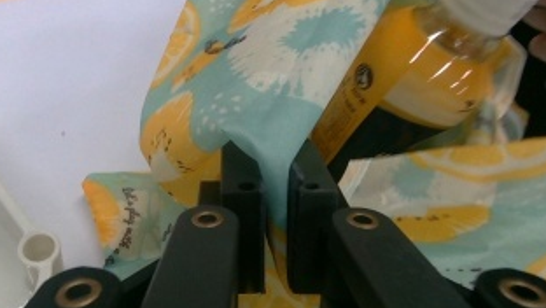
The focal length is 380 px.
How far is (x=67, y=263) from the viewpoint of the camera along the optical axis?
18.8cm

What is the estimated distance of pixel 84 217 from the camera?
0.206 m

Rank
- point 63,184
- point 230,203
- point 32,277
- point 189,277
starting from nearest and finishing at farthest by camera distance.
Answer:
point 189,277, point 230,203, point 32,277, point 63,184

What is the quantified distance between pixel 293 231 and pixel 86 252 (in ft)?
0.510

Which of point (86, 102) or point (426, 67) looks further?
point (86, 102)

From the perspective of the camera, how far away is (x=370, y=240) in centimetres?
7.0

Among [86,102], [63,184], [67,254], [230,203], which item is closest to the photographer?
[230,203]

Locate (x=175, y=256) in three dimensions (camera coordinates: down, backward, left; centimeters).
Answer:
(1.7, -6.2, 1.6)

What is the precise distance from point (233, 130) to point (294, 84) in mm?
21

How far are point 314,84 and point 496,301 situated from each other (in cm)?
6.6

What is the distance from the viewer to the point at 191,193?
0.132m

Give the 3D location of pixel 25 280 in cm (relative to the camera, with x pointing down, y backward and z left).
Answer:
(6.3, -17.3, 12.2)

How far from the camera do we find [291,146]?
0.322 ft

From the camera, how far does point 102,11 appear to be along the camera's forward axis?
1.024 ft

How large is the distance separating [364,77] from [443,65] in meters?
0.031

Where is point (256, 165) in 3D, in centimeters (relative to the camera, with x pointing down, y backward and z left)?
(0.3, -9.6, 0.4)

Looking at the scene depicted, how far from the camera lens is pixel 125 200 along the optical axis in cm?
19.7

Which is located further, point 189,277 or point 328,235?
point 328,235

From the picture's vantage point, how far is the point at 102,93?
0.261 meters

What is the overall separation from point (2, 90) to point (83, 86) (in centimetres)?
5.0

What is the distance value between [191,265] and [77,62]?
0.860 ft

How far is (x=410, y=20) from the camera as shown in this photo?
155mm

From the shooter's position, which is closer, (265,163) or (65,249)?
(265,163)
